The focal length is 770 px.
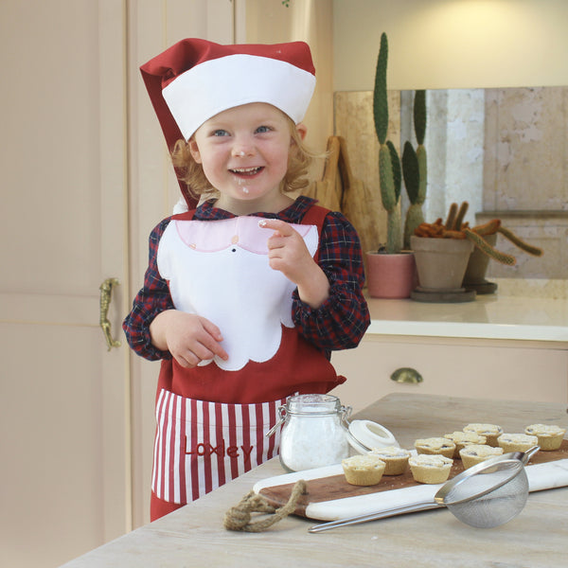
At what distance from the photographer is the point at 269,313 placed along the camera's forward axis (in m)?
1.03

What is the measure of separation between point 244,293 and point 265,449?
21cm

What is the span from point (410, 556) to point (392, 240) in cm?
180

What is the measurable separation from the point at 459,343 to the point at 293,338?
35.9 inches

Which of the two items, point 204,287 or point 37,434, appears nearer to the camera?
point 204,287

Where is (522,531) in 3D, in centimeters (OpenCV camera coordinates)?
(19, 20, 62)

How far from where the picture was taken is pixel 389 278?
2.29 m

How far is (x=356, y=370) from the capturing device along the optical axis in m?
1.91

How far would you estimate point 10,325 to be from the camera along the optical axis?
205cm

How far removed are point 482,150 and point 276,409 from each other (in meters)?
1.65

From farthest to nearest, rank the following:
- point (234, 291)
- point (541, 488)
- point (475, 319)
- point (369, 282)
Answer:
point (369, 282) > point (475, 319) > point (234, 291) > point (541, 488)

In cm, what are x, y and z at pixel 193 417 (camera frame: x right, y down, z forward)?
(-12, 18, 102)

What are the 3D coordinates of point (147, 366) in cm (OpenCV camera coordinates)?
(-35, 21, 196)

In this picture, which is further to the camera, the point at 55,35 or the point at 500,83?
the point at 500,83

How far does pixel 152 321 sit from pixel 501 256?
1305 millimetres

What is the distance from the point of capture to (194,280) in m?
1.05

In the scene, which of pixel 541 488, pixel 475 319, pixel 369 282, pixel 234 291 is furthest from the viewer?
pixel 369 282

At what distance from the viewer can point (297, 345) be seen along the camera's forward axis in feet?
3.44

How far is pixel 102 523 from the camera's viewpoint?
2.02 m

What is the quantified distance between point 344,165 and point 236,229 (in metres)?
1.42

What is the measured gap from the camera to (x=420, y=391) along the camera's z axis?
188 cm

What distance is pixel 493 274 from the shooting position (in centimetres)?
245
